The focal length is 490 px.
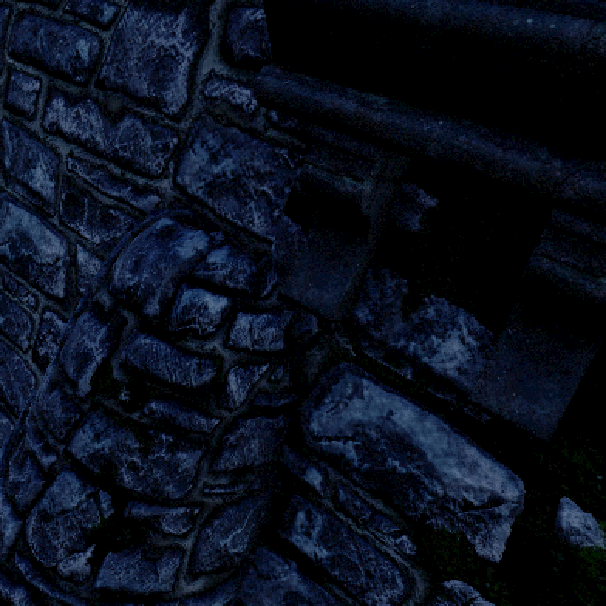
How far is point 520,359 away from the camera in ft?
6.42

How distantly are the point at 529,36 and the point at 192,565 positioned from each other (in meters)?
2.82

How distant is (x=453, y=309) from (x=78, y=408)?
1.97 metres

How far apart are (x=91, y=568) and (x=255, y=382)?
121cm

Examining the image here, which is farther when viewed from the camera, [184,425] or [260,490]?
[260,490]

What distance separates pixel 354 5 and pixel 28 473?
9.04 ft

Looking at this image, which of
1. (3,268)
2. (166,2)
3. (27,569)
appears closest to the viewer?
(27,569)

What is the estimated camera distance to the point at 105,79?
130 inches

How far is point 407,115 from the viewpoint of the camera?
71.2 inches

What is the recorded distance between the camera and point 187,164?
300 centimetres

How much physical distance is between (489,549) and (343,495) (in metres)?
0.74

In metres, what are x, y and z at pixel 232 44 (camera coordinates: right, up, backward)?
(-0.40, 1.47, -2.70)

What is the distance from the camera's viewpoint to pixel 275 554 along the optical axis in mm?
3018

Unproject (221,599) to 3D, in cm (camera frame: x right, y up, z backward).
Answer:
(-45, -164, -289)

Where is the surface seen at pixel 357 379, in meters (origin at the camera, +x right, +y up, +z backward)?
(0.28, -0.38, -2.56)

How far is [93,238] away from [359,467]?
2.43m

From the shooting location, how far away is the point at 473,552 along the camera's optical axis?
2.35 m

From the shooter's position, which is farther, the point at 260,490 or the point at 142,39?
the point at 142,39

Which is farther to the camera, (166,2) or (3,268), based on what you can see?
(3,268)

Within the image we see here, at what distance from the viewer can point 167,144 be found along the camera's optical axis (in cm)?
307

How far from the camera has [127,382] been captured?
2.55 meters

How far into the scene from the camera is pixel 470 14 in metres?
1.51

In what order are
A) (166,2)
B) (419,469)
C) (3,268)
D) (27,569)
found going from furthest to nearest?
1. (3,268)
2. (166,2)
3. (27,569)
4. (419,469)
